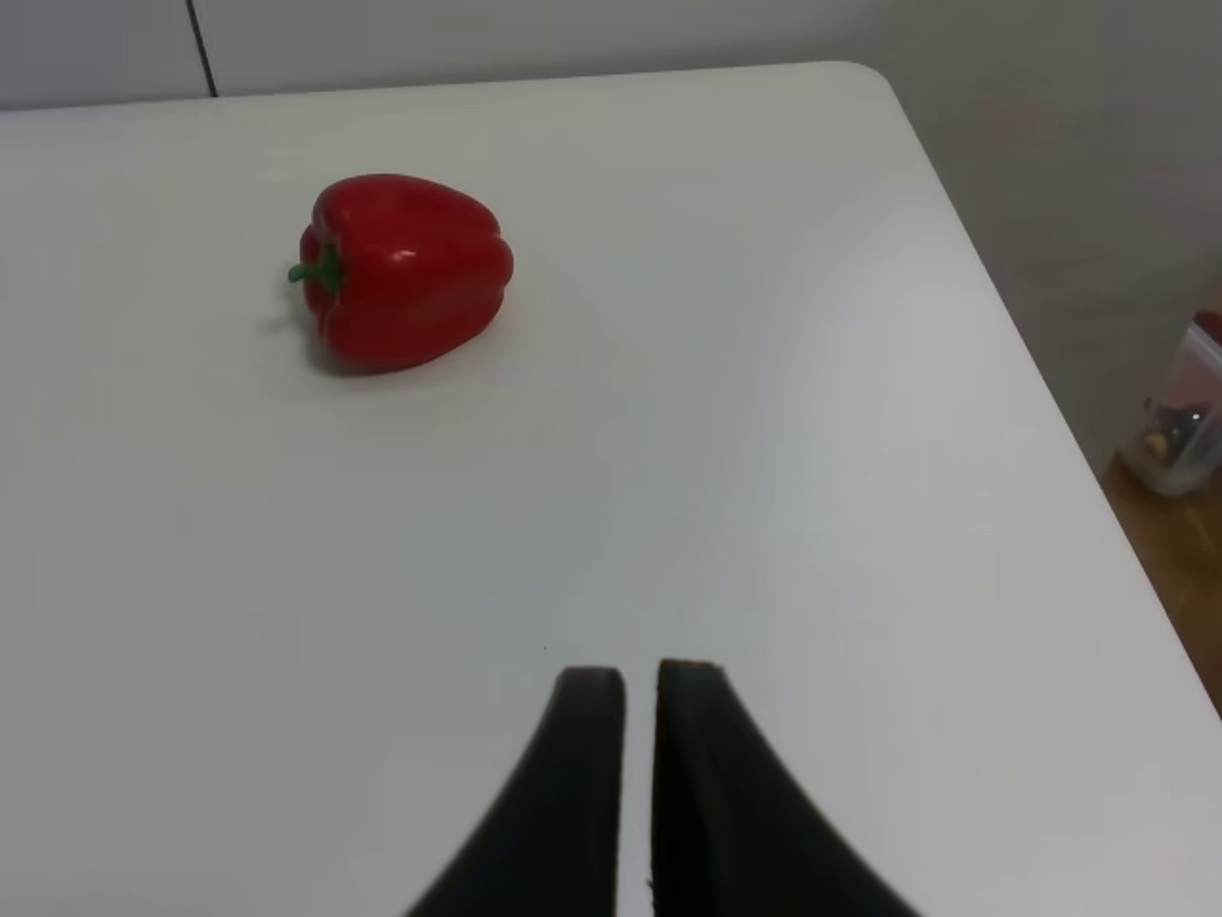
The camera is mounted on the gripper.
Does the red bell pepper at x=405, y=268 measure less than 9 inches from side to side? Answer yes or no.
yes
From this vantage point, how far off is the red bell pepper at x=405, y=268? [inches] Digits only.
19.0
